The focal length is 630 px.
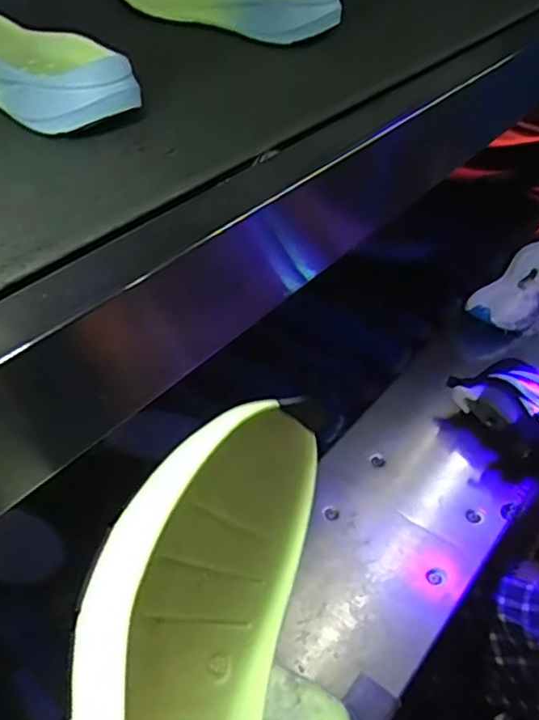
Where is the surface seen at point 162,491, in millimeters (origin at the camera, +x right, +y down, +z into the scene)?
(-43, 53, 250)

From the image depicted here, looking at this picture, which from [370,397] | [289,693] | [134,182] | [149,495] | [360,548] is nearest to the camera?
[149,495]

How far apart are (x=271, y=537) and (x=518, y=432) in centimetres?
58.2

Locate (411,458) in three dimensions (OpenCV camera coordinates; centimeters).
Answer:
(19.5, 13.6, 85.4)

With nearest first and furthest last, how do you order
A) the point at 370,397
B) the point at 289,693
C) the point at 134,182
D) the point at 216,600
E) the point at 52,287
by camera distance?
the point at 216,600
the point at 52,287
the point at 134,182
the point at 289,693
the point at 370,397

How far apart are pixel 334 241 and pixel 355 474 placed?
0.40 metres

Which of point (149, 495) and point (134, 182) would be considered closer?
point (149, 495)

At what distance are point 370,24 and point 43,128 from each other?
0.52 meters

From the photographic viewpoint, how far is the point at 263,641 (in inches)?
11.67

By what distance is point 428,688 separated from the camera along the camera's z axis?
39.22 inches

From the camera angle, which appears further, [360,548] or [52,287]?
[360,548]

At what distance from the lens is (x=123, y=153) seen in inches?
19.67

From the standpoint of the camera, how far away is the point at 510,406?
81.6 centimetres

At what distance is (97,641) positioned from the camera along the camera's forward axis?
0.747ft

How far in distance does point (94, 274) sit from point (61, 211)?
0.306ft

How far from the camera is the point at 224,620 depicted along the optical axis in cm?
28.4

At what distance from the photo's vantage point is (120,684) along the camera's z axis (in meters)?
0.22

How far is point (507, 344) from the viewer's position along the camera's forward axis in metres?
1.06

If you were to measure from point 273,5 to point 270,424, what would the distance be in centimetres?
54.1

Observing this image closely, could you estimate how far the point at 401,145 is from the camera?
38.28 inches

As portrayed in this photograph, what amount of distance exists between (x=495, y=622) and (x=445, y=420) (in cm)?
28.4

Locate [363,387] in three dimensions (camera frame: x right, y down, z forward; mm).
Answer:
(145, 44, 973)

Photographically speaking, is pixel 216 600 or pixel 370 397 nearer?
pixel 216 600
